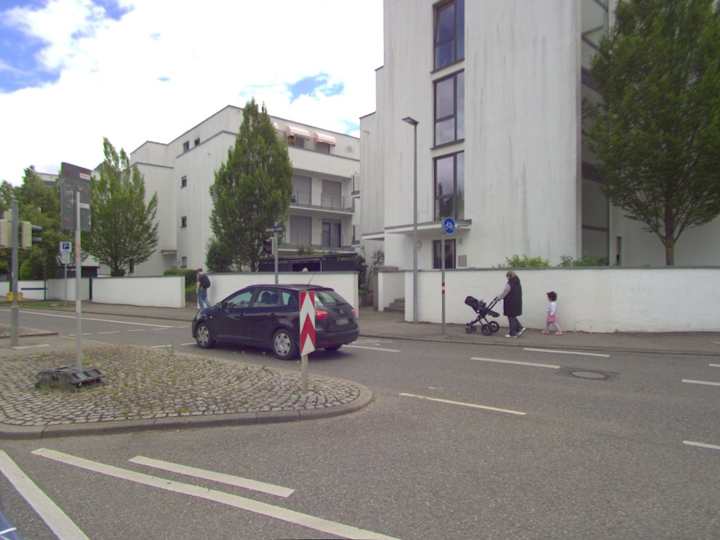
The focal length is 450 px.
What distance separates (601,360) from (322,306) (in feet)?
17.4

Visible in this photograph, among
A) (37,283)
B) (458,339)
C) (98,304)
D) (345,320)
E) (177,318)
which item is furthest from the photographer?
(37,283)

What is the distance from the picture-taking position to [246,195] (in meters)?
20.7

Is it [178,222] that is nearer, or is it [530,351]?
[530,351]

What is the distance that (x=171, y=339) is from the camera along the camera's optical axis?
11597 mm

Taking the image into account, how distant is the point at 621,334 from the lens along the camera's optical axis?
1125cm

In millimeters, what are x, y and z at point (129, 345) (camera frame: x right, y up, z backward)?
(-5412, -1731, -10174)

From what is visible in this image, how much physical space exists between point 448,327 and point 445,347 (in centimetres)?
287

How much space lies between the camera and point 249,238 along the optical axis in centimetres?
2109

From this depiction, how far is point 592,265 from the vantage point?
468 inches

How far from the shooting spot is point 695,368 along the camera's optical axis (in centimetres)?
779

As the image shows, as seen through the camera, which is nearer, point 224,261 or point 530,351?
point 530,351

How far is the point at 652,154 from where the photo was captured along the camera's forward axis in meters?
12.0

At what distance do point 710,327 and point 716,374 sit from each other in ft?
17.4

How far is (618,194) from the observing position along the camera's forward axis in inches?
512

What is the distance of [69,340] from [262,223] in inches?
430

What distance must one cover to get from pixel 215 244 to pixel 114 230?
802 centimetres

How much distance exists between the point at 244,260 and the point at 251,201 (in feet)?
12.2

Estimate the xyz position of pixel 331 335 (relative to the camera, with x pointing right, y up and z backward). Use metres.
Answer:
(-0.50, -1.09, -7.71)

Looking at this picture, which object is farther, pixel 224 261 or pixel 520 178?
pixel 224 261

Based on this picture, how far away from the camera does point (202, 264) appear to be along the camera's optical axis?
95.6ft

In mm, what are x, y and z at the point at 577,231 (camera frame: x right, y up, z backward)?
(6286, 1086, -13575)

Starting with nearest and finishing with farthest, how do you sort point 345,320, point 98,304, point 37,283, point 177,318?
point 345,320
point 177,318
point 98,304
point 37,283
